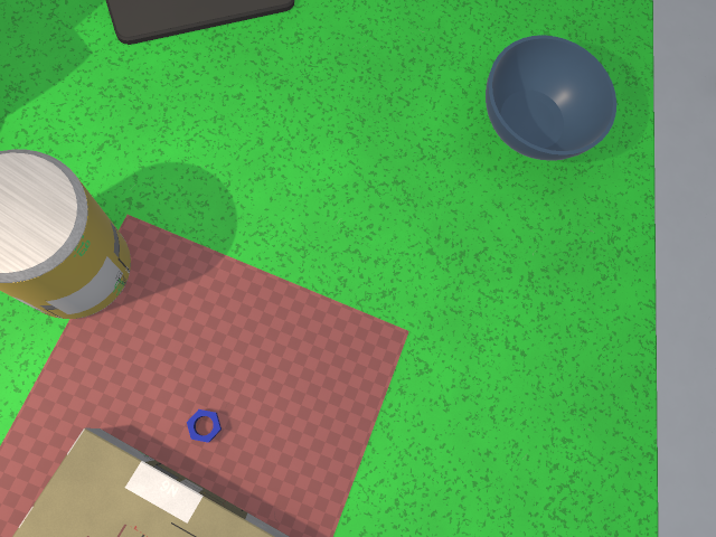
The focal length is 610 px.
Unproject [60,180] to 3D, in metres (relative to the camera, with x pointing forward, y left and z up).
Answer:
(0.325, 0.157, 0.046)

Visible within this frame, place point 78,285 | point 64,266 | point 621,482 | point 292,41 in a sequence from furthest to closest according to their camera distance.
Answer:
1. point 292,41
2. point 621,482
3. point 78,285
4. point 64,266

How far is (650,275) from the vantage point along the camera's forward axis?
1.568 ft

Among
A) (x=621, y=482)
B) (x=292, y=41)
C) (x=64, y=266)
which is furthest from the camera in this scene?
(x=292, y=41)

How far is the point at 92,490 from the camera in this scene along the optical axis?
356 mm

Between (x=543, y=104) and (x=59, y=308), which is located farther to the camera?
(x=543, y=104)

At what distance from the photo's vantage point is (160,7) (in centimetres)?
47.6

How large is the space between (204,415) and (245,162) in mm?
186

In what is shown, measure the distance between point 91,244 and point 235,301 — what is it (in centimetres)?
11.6

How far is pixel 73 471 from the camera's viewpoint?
14.05 inches

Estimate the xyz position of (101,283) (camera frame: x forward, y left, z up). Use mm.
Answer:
(379, 158, -9)

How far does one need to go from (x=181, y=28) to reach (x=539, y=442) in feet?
1.338

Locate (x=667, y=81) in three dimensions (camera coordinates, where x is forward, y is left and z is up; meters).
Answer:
(1.633, -0.822, 0.498)

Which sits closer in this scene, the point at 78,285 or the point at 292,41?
the point at 78,285

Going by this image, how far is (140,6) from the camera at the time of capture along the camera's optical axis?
0.474 metres

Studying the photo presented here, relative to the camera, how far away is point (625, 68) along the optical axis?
52.6 centimetres

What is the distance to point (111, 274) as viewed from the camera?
0.386 metres

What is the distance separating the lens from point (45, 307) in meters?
0.371

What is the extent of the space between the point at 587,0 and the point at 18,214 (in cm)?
48.5

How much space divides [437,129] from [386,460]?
0.255 m

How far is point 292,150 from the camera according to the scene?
46.7 cm

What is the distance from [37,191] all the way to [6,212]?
0.060ft
